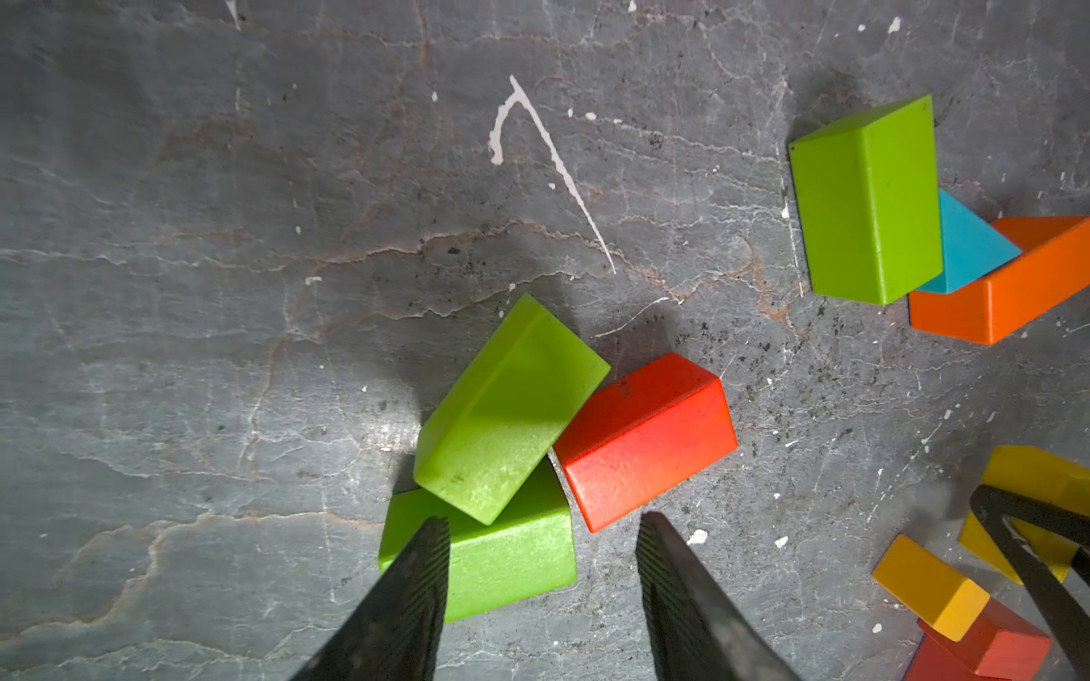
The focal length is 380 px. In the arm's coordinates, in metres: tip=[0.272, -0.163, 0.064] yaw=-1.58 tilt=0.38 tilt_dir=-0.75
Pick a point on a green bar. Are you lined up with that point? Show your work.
Green bar: at (512, 559)
Spot straight below the gripper: (523, 488)
Offset right in the picture ≈ -0.004 m
Offset up in the picture ≈ -0.024 m
Picture right, in the arm's axes = (cos(yaw), sin(yaw)) = (cos(-1.58), sin(-1.58)) = (-0.009, -1.000)
Picture up, in the arm's axes = (-sin(yaw), cos(yaw)) = (1.000, -0.009)
Move = offset right × picture right + offset up × picture up = -0.004 × (-0.009, -1.000) + (-0.024) × (1.000, -0.009) = (-0.024, 0.004) m
Target = tip + move = (0.272, -0.163) + (-0.024, 0.004) = (0.248, -0.159) m
Distance to move = √((-0.024)² + 0.004²) = 0.024 m
Lined up (within 0.02 m)? 0.024 ≥ 0.02, so no
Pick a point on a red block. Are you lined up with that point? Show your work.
Red block: at (653, 429)
Spot straight below the gripper: (523, 488)
Offset right in the picture ≈ 0.044 m
Offset up in the picture ≈ 0.013 m
Picture right, in the arm's axes = (cos(yaw), sin(yaw)) = (cos(-1.58), sin(-1.58)) = (-0.009, -1.000)
Picture up, in the arm's axes = (-sin(yaw), cos(yaw)) = (1.000, -0.009)
Move = offset right × picture right + offset up × picture up = 0.044 × (-0.009, -1.000) + 0.013 × (1.000, -0.009) = (0.013, -0.044) m
Target = tip + move = (0.272, -0.163) + (0.013, -0.044) = (0.285, -0.207) m
Distance to move = √(0.013² + (-0.044)²) = 0.046 m
Lined up (within 0.02 m)? 0.046 ≥ 0.02, so no
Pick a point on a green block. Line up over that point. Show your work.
Green block: at (864, 173)
Spot straight below the gripper: (523, 488)
Offset right in the picture ≈ 0.115 m
Offset up in the picture ≈ 0.090 m
Picture right, in the arm's axes = (cos(yaw), sin(yaw)) = (cos(-1.58), sin(-1.58)) = (-0.009, -1.000)
Picture up, in the arm's axes = (-sin(yaw), cos(yaw)) = (1.000, -0.009)
Move = offset right × picture right + offset up × picture up = 0.115 × (-0.009, -1.000) + 0.090 × (1.000, -0.009) = (0.089, -0.116) m
Target = tip + move = (0.272, -0.163) + (0.089, -0.116) = (0.361, -0.279) m
Distance to move = √(0.089² + (-0.116)²) = 0.146 m
Lined up before the move (within 0.02 m)? 0.146 ≥ 0.02, so no
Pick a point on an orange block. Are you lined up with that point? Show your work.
Orange block: at (982, 313)
Spot straight below the gripper: (523, 488)
Offset right in the picture ≈ 0.190 m
Offset up in the picture ≈ 0.044 m
Picture right, in the arm's axes = (cos(yaw), sin(yaw)) = (cos(-1.58), sin(-1.58)) = (-0.009, -1.000)
Picture up, in the arm's axes = (-sin(yaw), cos(yaw)) = (1.000, -0.009)
Move = offset right × picture right + offset up × picture up = 0.190 × (-0.009, -1.000) + 0.044 × (1.000, -0.009) = (0.042, -0.190) m
Target = tip + move = (0.272, -0.163) + (0.042, -0.190) = (0.314, -0.353) m
Distance to move = √(0.042² + (-0.190)²) = 0.195 m
Lined up (within 0.02 m)? 0.195 ≥ 0.02, so no
